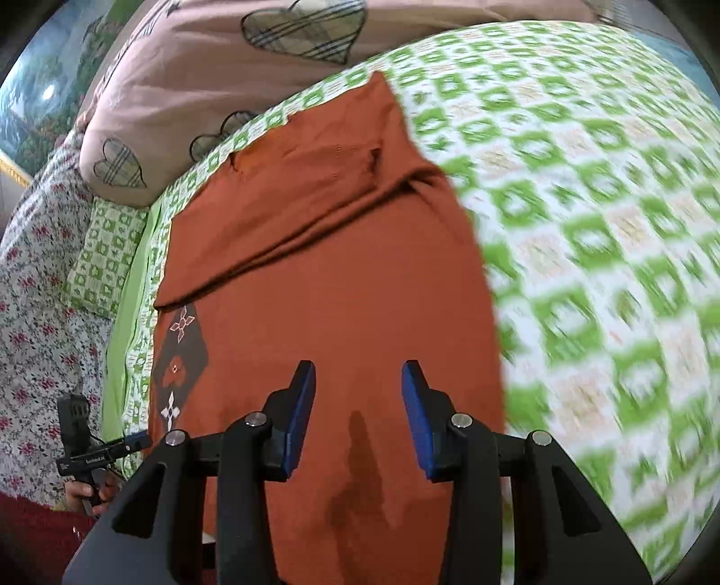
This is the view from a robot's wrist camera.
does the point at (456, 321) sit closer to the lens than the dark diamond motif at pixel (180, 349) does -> yes
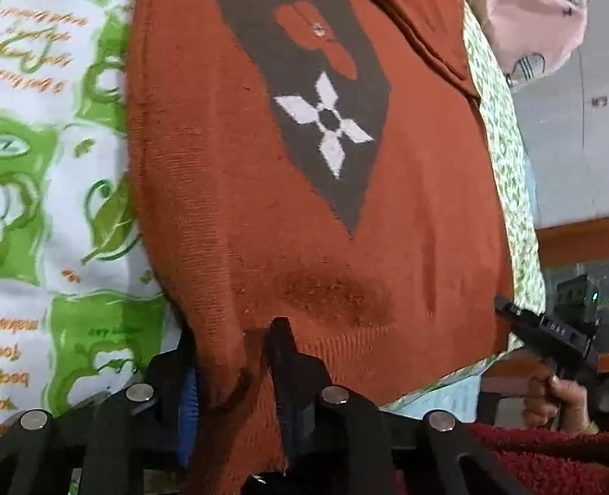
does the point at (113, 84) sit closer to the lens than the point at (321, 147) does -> yes
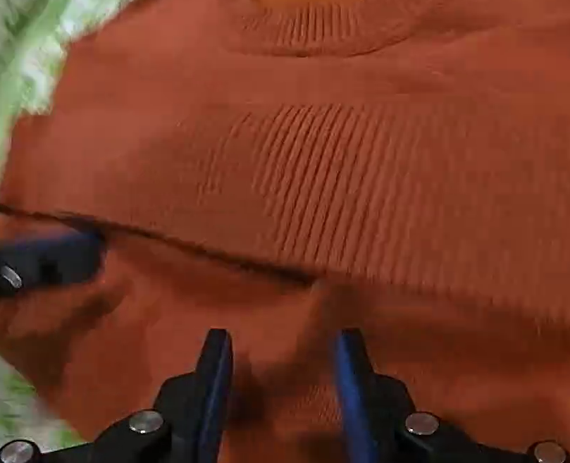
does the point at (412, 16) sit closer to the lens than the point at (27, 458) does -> no
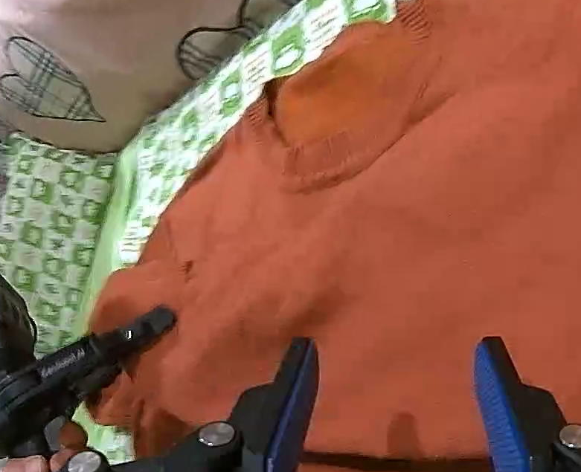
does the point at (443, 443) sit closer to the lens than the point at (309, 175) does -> yes
